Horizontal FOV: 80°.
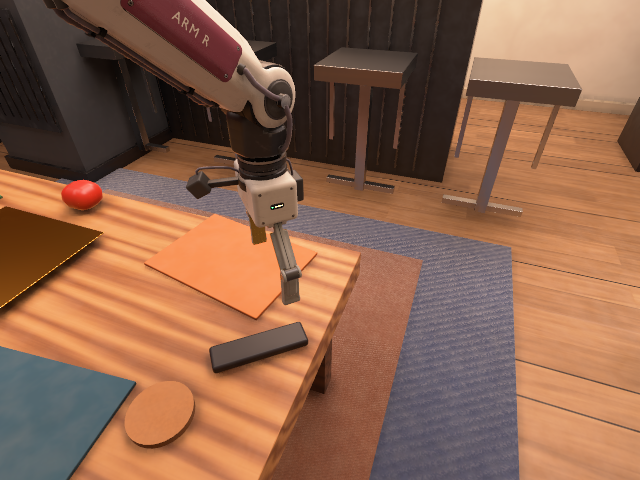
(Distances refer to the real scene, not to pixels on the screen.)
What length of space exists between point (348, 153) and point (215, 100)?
1902 mm

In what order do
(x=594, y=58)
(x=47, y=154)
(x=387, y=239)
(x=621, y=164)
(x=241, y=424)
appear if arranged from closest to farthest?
(x=241, y=424)
(x=387, y=239)
(x=47, y=154)
(x=621, y=164)
(x=594, y=58)

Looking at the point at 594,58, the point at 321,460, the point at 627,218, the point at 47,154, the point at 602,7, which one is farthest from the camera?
the point at 594,58

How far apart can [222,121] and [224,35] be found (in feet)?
7.28

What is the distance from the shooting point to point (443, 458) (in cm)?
97.9

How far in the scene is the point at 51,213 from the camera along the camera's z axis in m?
1.02

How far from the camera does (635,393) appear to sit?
113.2cm

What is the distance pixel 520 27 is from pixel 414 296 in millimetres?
2669

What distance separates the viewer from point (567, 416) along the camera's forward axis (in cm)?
107.7

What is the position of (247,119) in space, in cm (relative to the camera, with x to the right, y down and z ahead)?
(-8.2, -13.6, 42.7)

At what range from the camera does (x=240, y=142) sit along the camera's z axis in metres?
0.45

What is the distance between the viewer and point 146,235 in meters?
0.95

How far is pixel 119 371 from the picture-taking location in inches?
25.33

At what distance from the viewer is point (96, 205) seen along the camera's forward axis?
105.6 centimetres

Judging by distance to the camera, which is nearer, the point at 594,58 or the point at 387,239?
the point at 387,239

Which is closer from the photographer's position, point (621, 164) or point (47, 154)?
point (47, 154)

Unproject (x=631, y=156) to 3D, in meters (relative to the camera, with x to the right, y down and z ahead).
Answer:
(1.909, -0.512, 2.322)

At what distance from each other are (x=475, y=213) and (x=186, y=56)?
180.0cm

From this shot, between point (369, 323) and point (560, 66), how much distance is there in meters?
1.26

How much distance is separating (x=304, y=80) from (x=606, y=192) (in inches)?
68.80

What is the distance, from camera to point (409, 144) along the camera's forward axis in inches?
81.71

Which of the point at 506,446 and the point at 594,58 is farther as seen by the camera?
the point at 594,58

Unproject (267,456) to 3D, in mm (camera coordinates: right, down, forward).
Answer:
(-74, 306, 535)
